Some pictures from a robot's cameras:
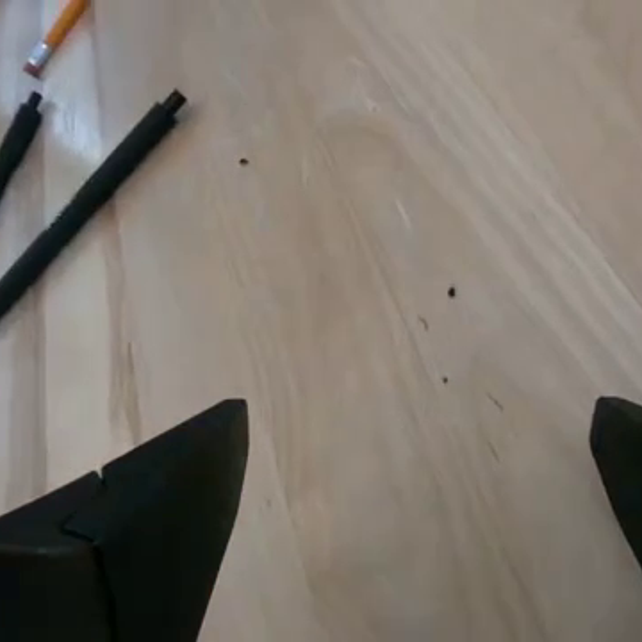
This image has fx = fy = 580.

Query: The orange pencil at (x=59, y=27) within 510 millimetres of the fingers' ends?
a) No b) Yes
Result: b
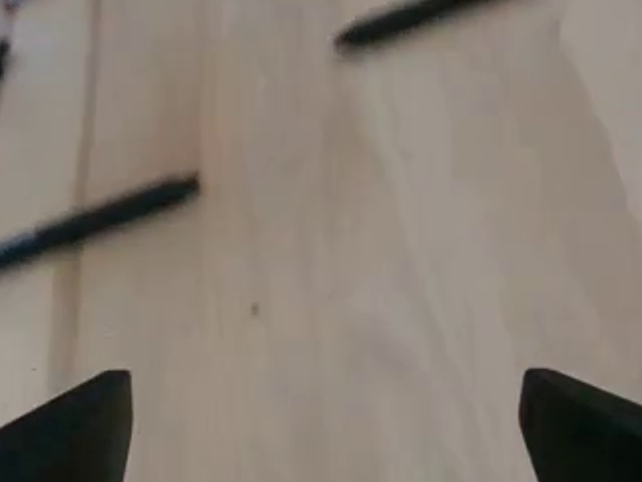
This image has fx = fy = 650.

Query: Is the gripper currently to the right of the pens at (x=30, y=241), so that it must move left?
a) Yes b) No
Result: a
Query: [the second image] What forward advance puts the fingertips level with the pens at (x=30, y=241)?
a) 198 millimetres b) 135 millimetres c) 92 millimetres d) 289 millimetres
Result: b
